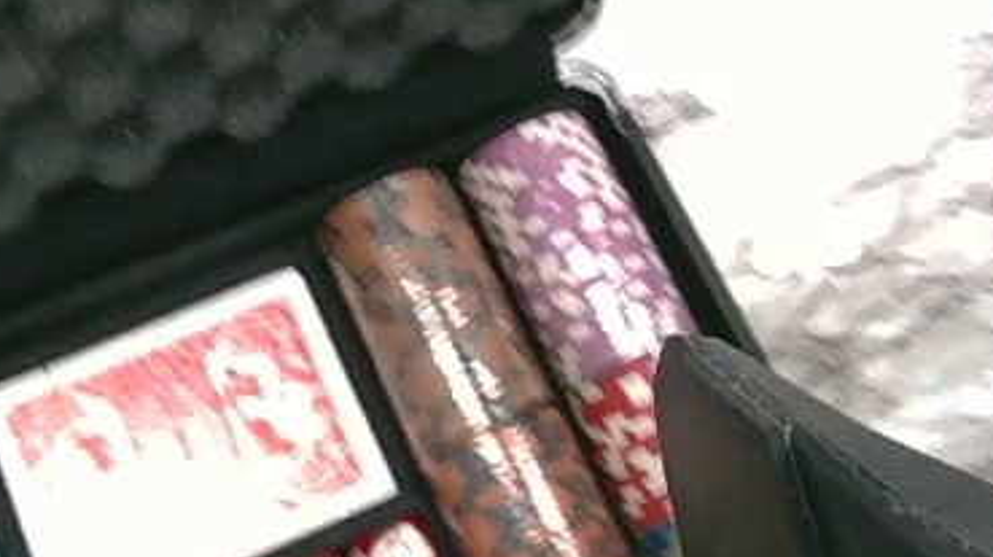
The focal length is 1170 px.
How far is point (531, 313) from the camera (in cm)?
31.0
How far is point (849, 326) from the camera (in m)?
0.352
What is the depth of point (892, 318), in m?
0.353
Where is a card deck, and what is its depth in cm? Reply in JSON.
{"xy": [187, 450], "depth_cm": 30.1}
